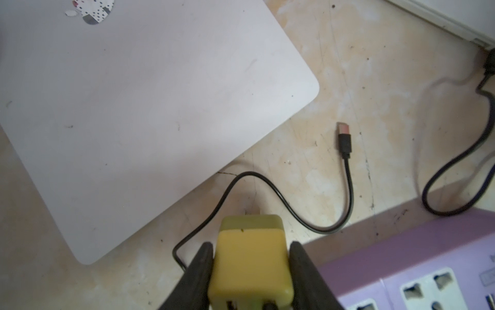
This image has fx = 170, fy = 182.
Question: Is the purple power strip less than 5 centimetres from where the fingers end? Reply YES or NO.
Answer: NO.

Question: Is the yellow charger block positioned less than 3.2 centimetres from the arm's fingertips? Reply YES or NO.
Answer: YES.

